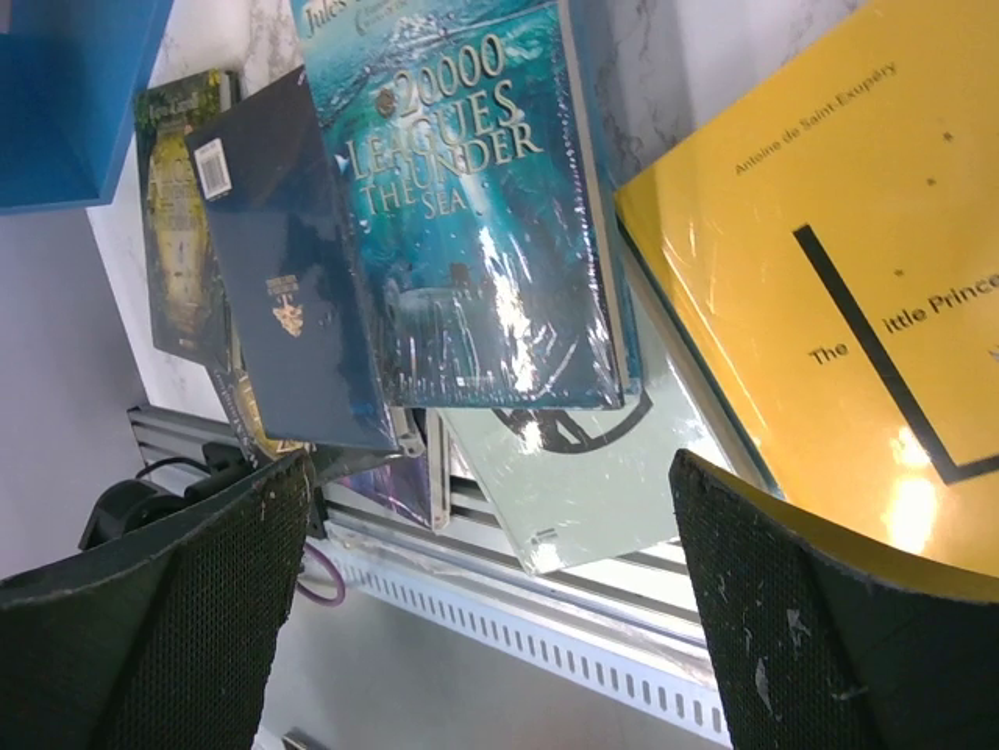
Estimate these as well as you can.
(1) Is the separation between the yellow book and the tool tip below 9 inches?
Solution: Yes.
